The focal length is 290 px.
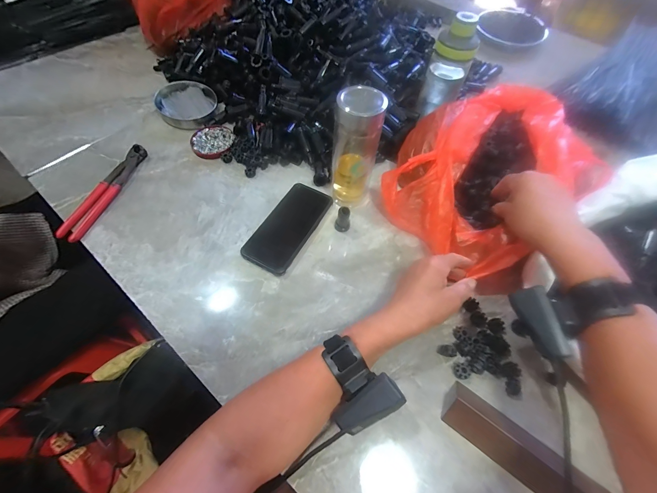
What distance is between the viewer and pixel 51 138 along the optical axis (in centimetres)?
57.0

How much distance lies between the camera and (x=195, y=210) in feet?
1.581

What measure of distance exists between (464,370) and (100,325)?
72.3 centimetres

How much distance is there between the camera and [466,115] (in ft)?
1.422

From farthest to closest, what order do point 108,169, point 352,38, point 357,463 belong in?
point 352,38, point 108,169, point 357,463

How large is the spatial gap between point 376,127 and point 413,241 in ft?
0.614

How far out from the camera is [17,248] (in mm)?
621

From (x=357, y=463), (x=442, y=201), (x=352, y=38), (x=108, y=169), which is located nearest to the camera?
(x=357, y=463)

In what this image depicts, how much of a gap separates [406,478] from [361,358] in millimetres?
143

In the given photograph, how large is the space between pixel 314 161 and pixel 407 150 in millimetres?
165

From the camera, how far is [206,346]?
375mm

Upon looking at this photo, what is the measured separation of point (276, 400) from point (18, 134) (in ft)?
2.343

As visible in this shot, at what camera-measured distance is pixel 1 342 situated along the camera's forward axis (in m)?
0.512

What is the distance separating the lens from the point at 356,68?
0.538 meters

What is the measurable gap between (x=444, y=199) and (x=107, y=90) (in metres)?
0.732

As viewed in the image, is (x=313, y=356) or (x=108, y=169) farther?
(x=108, y=169)

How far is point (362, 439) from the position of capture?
329 millimetres

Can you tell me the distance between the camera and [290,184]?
516 millimetres

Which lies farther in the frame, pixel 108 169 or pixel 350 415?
pixel 108 169

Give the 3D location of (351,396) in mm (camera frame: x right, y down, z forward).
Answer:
(24, 154, 297)

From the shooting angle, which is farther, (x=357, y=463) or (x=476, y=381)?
(x=476, y=381)

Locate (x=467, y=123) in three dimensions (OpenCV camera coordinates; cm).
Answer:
(20.6, -18.1, 42.7)

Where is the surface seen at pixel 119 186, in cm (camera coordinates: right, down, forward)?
(-36.1, -10.4, 50.0)
